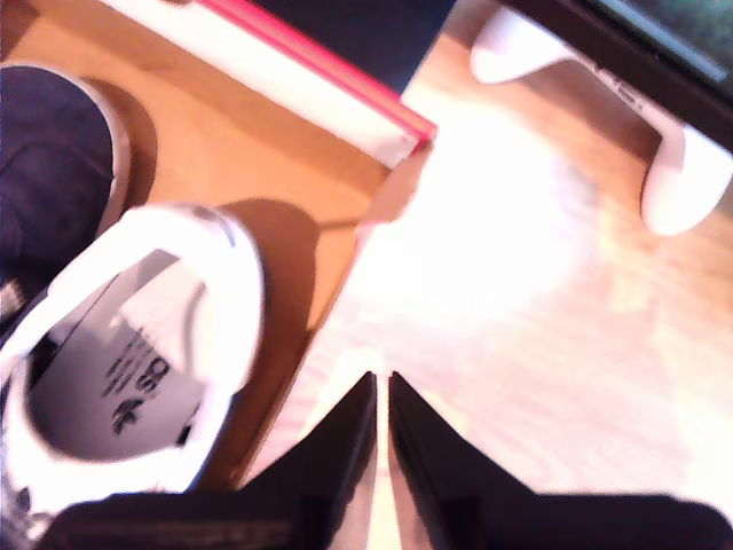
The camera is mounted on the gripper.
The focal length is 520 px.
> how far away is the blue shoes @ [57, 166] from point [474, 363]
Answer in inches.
8.5 inches
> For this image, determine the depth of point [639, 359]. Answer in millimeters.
299 millimeters
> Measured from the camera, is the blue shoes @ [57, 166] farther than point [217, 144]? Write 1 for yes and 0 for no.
0
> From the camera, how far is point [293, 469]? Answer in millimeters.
85 millimeters
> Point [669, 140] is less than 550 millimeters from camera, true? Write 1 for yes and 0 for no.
1
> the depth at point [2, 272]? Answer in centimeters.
19.7 centimeters
